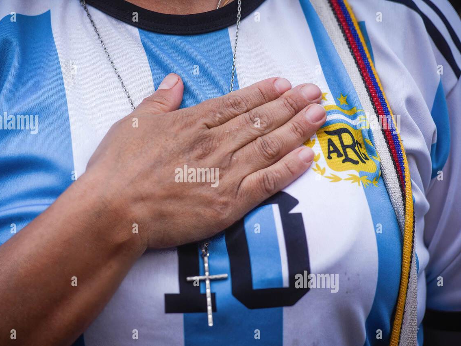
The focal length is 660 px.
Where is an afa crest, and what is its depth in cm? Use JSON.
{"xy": [346, 147], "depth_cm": 48.4}
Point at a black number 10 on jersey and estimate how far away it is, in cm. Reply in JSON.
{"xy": [244, 266], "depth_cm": 45.7}
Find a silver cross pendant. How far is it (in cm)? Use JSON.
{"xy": [207, 280], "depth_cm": 45.3}
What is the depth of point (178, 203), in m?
0.457
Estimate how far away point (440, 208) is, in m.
0.557
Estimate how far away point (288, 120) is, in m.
0.484
